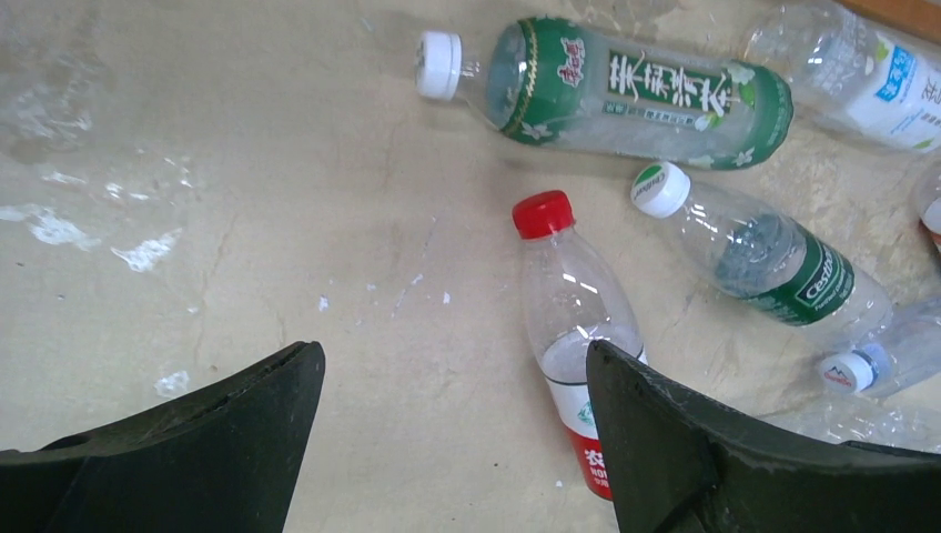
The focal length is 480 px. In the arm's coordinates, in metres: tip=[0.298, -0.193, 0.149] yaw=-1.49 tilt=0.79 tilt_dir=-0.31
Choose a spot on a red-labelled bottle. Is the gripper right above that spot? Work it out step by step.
Red-labelled bottle: at (576, 305)
Going straight down, the gripper lands at: (377, 284)
Offset right in the image ≈ 0.101 m
Offset up in the image ≈ -0.008 m
Image right, in the arm's axes = (cos(yaw), sin(yaw)) = (cos(-1.49), sin(-1.49)) = (0.081, -0.997)
Image up, in the arm's axes = (-sin(yaw), cos(yaw)) = (0.997, 0.081)
Move = offset right × image right + offset up × image up = 0.101 × (0.081, -0.997) + (-0.008) × (0.997, 0.081) = (0.000, -0.101) m
New position = tip + move = (0.298, -0.193) + (0.000, -0.101) = (0.298, -0.294) m
Distance to move = √(0.000² + (-0.101)²) = 0.101 m
Lined up (within 0.02 m)? 0.101 ≥ 0.02, so no
